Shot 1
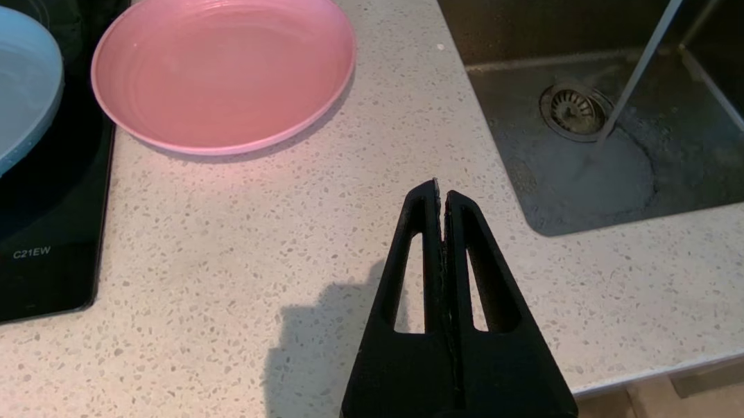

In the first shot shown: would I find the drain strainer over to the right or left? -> right
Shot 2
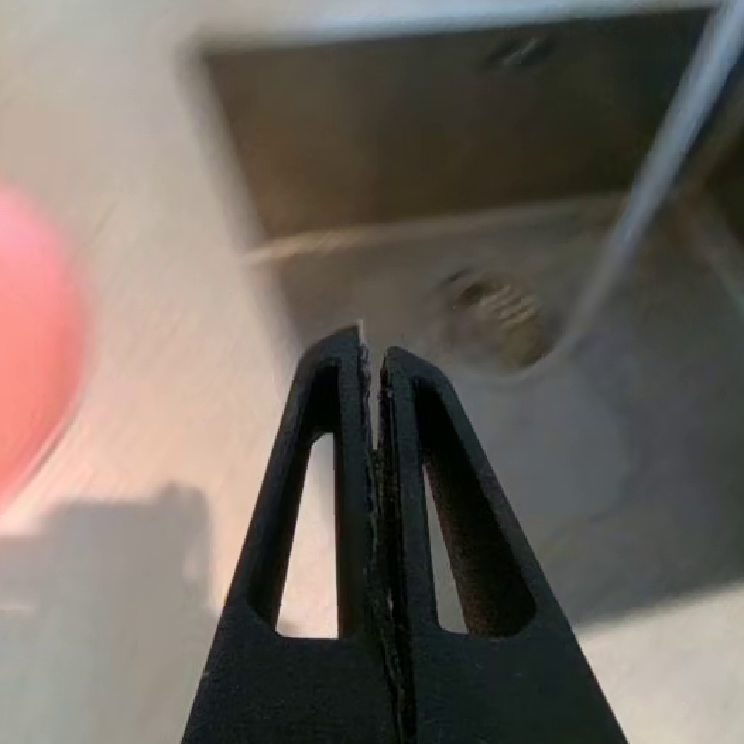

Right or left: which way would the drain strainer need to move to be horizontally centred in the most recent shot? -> left
